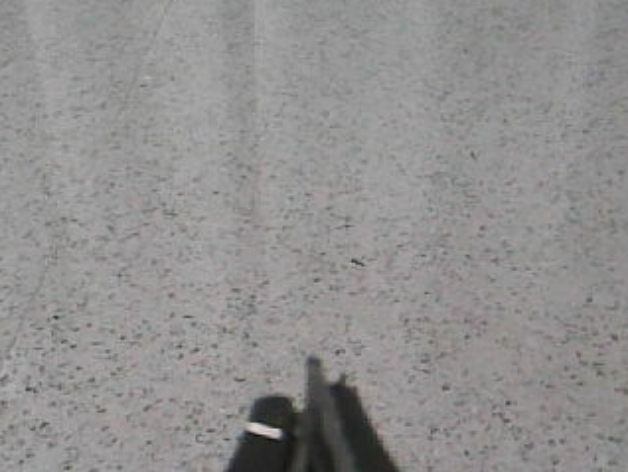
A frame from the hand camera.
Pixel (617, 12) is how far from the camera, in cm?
About 58 cm
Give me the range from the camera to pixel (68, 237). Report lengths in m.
About 0.40 m
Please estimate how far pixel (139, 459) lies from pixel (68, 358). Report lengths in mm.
About 56 mm
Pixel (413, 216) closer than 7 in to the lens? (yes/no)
No
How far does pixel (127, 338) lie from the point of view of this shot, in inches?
About 14 in
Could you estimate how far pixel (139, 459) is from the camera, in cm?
About 31 cm
